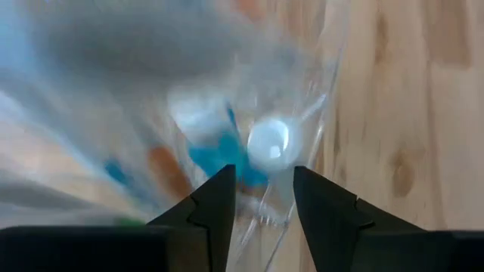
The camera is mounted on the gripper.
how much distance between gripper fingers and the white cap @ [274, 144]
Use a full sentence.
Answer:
The gap between the jaw tips and the white cap @ [274, 144] is about 9.1 centimetres.
